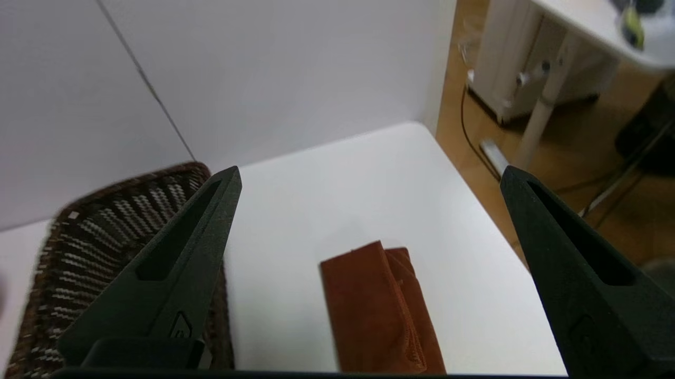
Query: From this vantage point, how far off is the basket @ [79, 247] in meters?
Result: 0.443 metres.
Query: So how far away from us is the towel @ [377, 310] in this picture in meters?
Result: 0.389 metres.
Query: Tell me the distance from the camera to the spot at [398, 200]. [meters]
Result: 0.497 metres.
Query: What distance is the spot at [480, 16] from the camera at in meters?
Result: 2.051 metres.
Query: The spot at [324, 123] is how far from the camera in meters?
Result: 0.551 metres.
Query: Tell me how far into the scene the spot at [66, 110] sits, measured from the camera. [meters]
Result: 0.424 metres.
